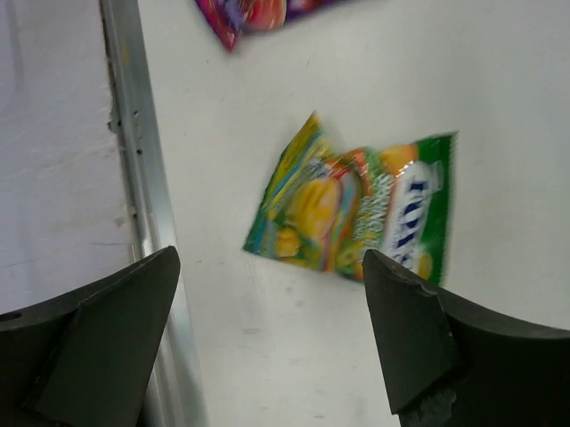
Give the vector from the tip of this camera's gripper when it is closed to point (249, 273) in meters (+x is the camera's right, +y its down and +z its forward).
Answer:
(-0.026, 0.034, 0.171)

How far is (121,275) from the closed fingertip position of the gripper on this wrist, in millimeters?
61

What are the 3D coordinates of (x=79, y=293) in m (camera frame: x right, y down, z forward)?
(-0.056, 0.020, 0.095)

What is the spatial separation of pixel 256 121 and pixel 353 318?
19.9cm

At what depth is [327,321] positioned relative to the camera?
308 millimetres

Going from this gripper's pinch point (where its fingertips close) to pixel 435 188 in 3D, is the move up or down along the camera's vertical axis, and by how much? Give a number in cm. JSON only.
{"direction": "up", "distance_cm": 4.0}

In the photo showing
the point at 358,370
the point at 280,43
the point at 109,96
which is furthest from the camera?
the point at 109,96

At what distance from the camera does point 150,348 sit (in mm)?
120

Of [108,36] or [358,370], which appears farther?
[108,36]

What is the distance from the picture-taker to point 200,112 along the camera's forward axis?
13.17 inches

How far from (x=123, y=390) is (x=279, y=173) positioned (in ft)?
0.71

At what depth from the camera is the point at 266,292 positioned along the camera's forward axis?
1.042ft

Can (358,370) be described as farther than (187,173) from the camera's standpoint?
No

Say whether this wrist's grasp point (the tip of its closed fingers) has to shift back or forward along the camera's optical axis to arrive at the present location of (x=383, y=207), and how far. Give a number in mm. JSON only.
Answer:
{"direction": "forward", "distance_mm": 107}

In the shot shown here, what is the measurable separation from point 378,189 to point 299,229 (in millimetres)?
68

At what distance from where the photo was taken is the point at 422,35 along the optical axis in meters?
0.30

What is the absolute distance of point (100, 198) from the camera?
0.34m

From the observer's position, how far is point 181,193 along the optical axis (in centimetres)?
33.4

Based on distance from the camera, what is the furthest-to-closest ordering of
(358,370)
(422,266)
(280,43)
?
1. (280,43)
2. (358,370)
3. (422,266)

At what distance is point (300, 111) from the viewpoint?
1.047ft

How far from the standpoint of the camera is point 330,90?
12.42 inches

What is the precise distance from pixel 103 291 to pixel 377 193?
202 mm

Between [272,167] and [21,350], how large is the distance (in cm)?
27.1

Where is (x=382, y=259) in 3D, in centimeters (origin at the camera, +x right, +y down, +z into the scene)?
(3.6, 1.5, 13.0)

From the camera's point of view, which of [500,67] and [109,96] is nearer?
[500,67]

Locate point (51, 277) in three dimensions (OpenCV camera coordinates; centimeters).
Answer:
(-24.0, 6.0, 35.3)

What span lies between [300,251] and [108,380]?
205 mm
